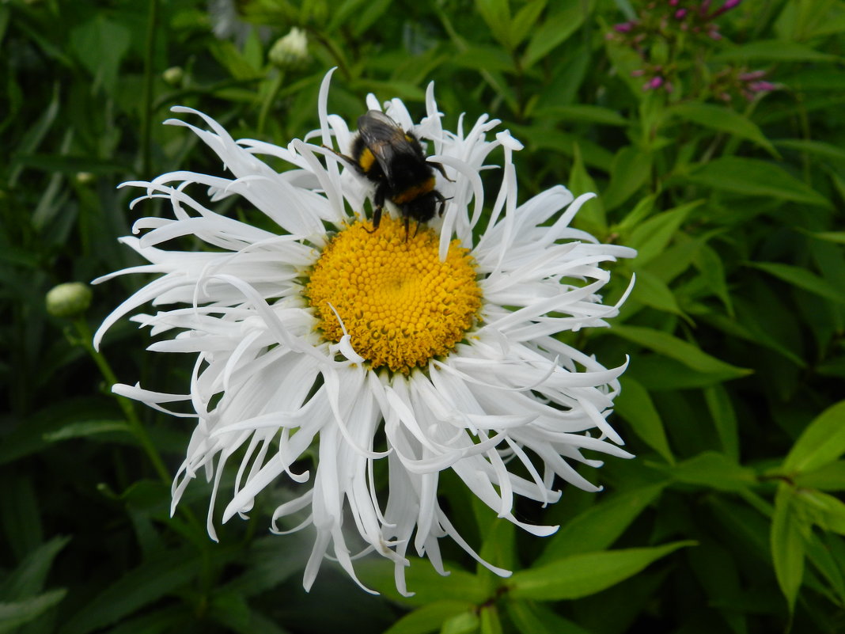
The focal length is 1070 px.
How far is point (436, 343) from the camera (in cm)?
18.6
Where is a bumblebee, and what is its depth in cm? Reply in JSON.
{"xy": [396, 169], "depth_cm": 18.7}
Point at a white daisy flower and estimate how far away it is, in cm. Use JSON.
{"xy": [377, 338], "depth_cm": 18.4}
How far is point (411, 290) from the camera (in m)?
0.187
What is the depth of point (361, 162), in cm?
19.4
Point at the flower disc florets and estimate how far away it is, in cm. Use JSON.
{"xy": [395, 294], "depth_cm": 18.6}
